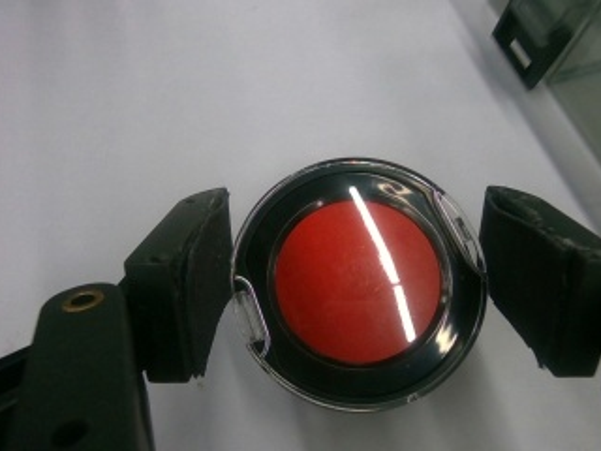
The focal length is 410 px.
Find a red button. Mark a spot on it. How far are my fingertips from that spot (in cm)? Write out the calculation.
Where the fingertips would meet: pixel (358, 249), depth ≈ 11.2 cm
Red button: pixel (357, 267), depth ≈ 8.7 cm
Forward = object depth - fingertip depth = 8.7 - 11.2 = -2.5 cm
Right of the fingertips ≈ -0.2 cm
Down from the fingertips ≈ 0.3 cm
Total distance = √(forward² + right² + down²) = √((-2.5)² + (-0.2)² + 0.3²) = 2.5 cm
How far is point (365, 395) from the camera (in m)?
0.080
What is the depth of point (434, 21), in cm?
16.3
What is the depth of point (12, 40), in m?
0.165
